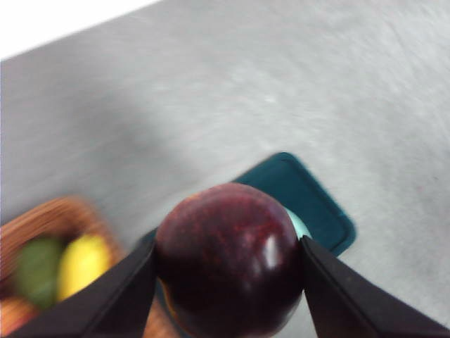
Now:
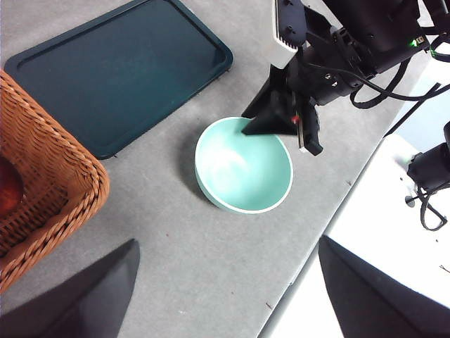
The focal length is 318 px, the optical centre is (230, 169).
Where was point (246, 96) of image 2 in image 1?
hidden
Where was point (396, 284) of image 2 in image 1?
on the gripper
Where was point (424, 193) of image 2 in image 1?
out of view
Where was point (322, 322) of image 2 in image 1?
out of view
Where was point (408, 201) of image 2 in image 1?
out of view
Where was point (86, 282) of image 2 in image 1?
on the gripper
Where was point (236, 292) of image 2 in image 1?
out of view
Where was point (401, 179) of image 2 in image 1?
out of view
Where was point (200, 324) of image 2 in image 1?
out of view
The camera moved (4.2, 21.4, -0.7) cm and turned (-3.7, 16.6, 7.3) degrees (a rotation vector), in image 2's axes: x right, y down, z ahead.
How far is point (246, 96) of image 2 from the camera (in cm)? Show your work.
Match in image 1: hidden, so can't triangulate
Depth: about 47.4 cm
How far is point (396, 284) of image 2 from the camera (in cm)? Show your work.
Match in image 1: it moves with the camera, so can't triangulate
Depth: about 8.6 cm
